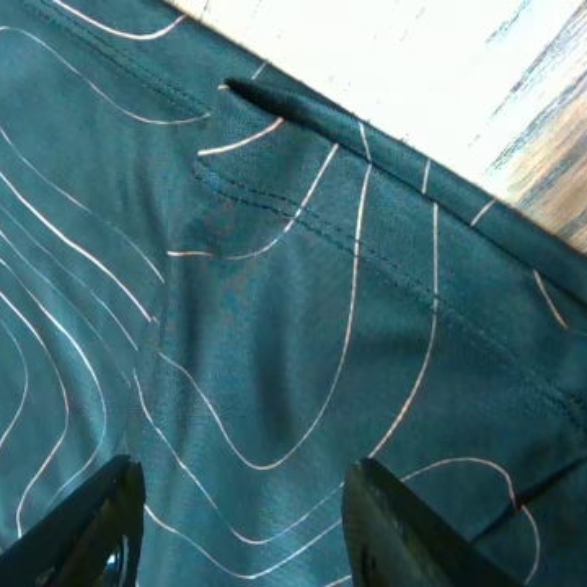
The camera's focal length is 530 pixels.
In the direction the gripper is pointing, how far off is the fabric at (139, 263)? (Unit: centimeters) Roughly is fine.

Around 7 centimeters to go.

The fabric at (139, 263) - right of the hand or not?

Nope.

